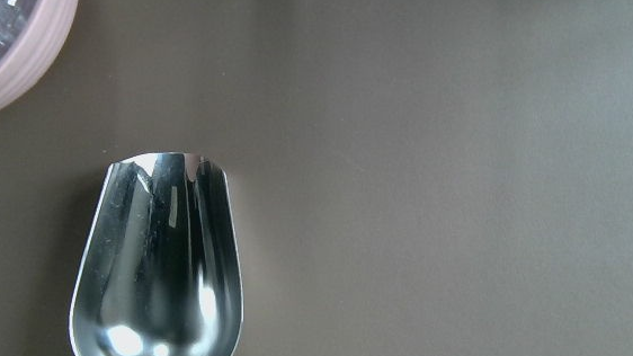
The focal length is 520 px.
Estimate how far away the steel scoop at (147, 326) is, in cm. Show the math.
Physical span: about 9.7 cm
Edge pixels: (70, 306), (235, 349)
Span in the image = sqrt((235 - 70)^2 + (349 - 306)^2) = 171 px
Depth = focal length * physical span / span in the image = 520 * 9.7 / 171 = 29.5 cm
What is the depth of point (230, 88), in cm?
32.6
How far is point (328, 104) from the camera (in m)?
0.325
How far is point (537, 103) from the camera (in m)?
0.321
